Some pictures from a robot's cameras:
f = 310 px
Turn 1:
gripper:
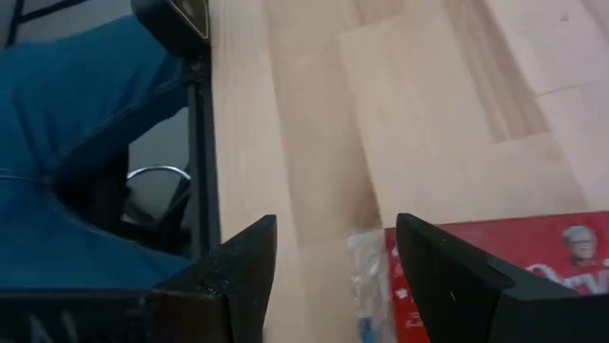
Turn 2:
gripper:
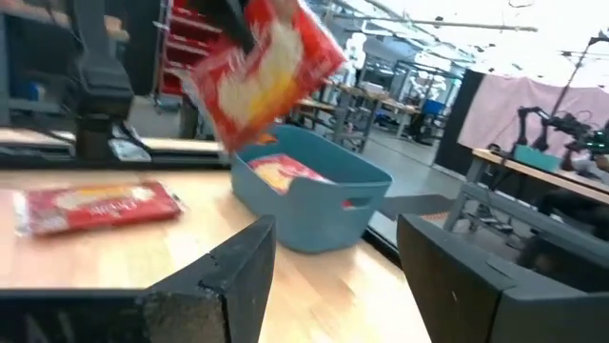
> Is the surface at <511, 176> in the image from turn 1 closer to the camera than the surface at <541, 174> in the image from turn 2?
yes
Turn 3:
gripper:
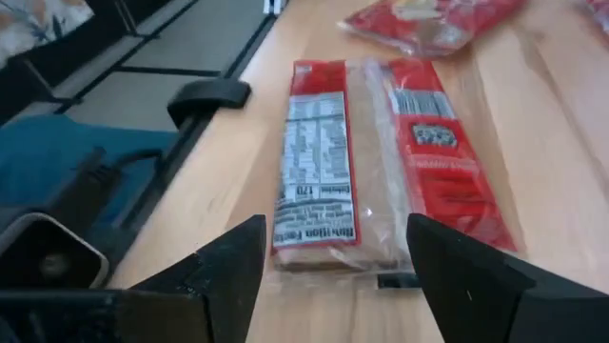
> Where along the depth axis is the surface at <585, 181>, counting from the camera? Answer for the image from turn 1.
approx. 14.6 cm
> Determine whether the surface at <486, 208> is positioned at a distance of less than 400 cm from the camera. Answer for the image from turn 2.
yes
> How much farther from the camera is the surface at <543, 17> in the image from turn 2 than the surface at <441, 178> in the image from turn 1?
411.8 cm
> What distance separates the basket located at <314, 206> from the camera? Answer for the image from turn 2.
approx. 39.0 cm
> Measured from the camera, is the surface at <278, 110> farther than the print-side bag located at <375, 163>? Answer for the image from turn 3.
yes
